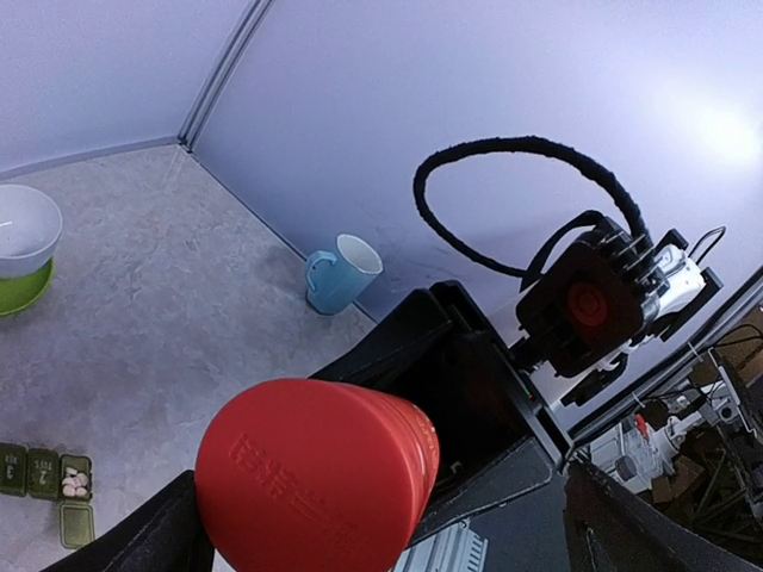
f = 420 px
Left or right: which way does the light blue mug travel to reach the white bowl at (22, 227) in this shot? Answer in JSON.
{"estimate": "left"}
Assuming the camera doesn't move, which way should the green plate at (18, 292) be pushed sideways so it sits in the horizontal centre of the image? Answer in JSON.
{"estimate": "right"}
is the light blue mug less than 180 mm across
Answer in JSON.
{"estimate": true}
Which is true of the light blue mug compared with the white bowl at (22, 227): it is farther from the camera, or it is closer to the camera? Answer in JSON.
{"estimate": "farther"}
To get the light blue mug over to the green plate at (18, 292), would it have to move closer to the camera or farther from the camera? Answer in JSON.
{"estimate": "closer"}
